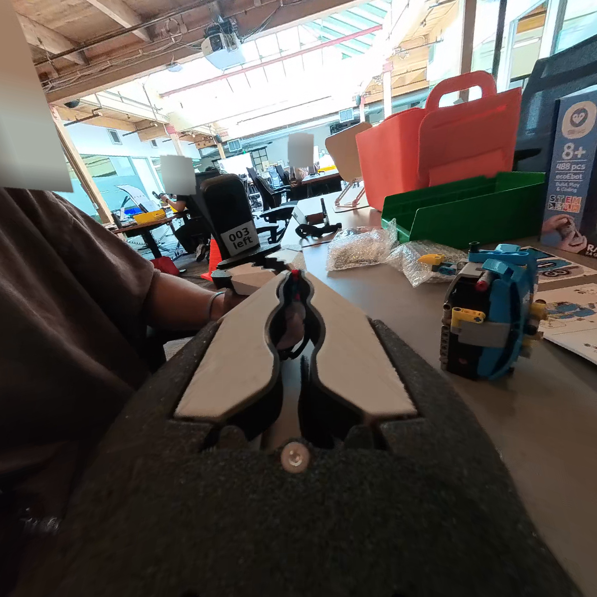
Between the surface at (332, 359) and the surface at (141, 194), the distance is 411.4cm.
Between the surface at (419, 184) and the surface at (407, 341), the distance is 52.5cm.
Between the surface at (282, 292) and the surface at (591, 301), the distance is 40.6cm.
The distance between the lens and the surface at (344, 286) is 48.0cm.
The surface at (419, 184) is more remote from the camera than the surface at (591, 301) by 35.6cm.
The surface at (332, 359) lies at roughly 7.9cm from the camera.
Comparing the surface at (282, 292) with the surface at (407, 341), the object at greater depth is the surface at (407, 341).
